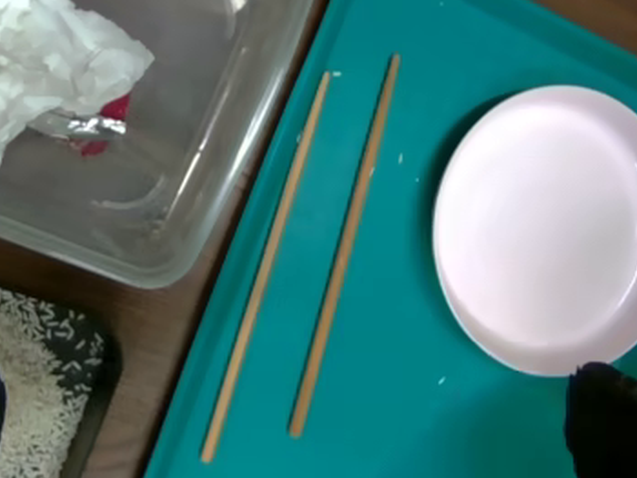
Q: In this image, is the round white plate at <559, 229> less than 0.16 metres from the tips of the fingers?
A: no
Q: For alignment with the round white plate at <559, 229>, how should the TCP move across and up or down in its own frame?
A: 0.182 metres right, 0.134 metres down
